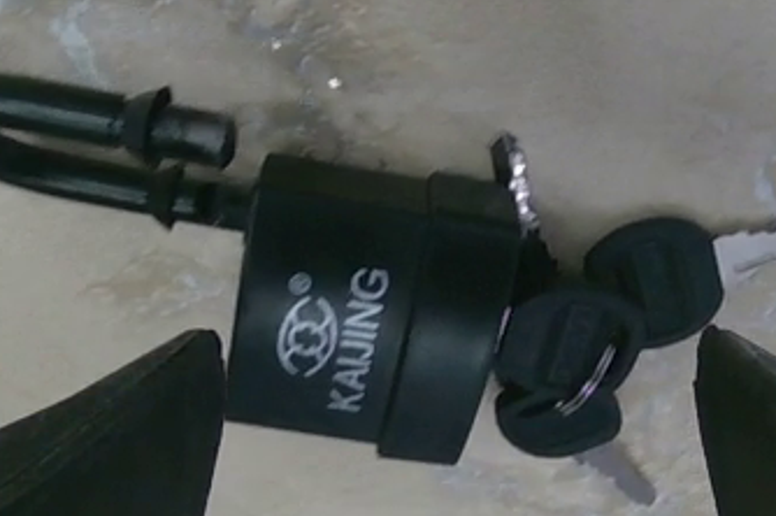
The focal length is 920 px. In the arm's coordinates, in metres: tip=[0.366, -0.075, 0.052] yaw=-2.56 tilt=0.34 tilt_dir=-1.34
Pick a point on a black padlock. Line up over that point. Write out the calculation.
Black padlock: at (379, 275)
Where the gripper would land: (449, 300)
Offset right in the picture ≈ -0.013 m
Offset up in the picture ≈ 0.005 m
Picture right, in the arm's axes = (cos(yaw), sin(yaw)) = (cos(-2.56), sin(-2.56)) = (-0.836, -0.549)
Picture up, in the arm's axes = (-sin(yaw), cos(yaw)) = (0.549, -0.836)
Move = offset right · picture right + offset up · picture up = -0.013 · (-0.836, -0.549) + 0.005 · (0.549, -0.836) = (0.014, 0.003) m
New position = tip + move = (0.366, -0.075) + (0.014, 0.003) = (0.380, -0.072) m
Distance to move = √(0.014² + 0.003²) = 0.014 m
Lined up to begin with (within 0.02 m)? 0.014 < 0.02, so yes
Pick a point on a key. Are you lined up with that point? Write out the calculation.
Key: at (667, 263)
Where the gripper would land: (449, 300)
Offset right in the picture ≈ 0.045 m
Offset up in the picture ≈ -0.007 m, ignoring height (the point only appears above the landing spot because of the viewpoint)
Picture right, in the arm's axes = (cos(yaw), sin(yaw)) = (cos(-2.56), sin(-2.56)) = (-0.836, -0.549)
Picture up, in the arm's axes = (-sin(yaw), cos(yaw)) = (0.549, -0.836)
Move = offset right · picture right + offset up · picture up = 0.045 · (-0.836, -0.549) + (-0.007) · (0.549, -0.836) = (-0.041, -0.019) m
New position = tip + move = (0.366, -0.075) + (-0.041, -0.019) = (0.325, -0.094) m
Distance to move = √((-0.041)² + (-0.019)²) = 0.045 m
Lined up (within 0.02 m)? 0.045 ≥ 0.02, so no
